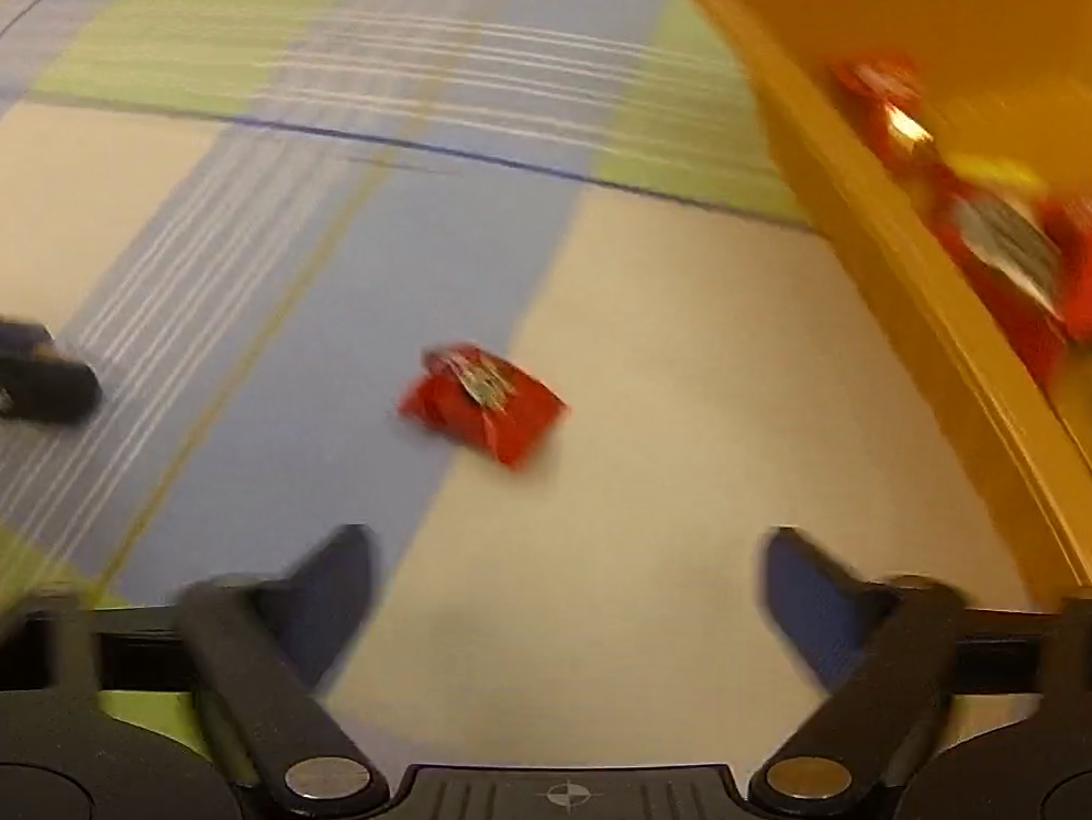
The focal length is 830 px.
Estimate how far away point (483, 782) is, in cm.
5.7
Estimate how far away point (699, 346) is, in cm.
21.7
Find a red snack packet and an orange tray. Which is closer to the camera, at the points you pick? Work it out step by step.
Red snack packet: at (482, 403), depth: about 19.8 cm
Orange tray: at (932, 266), depth: about 14.4 cm
Comparison: 14.4 < 19.8
Closer to the camera: orange tray
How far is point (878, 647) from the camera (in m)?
0.08
